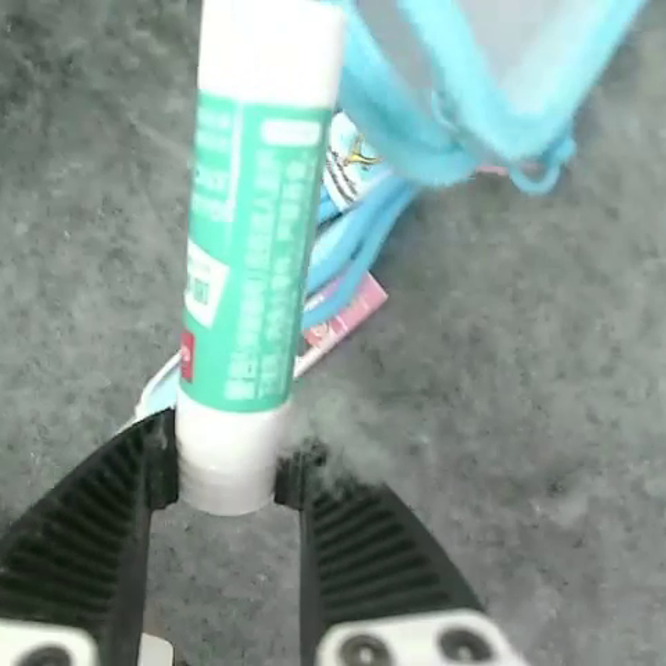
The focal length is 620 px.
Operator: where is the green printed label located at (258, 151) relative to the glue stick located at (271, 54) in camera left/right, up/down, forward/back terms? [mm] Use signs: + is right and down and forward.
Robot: (-2, 12, 5)
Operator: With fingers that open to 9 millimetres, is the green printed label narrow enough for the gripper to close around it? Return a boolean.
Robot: false
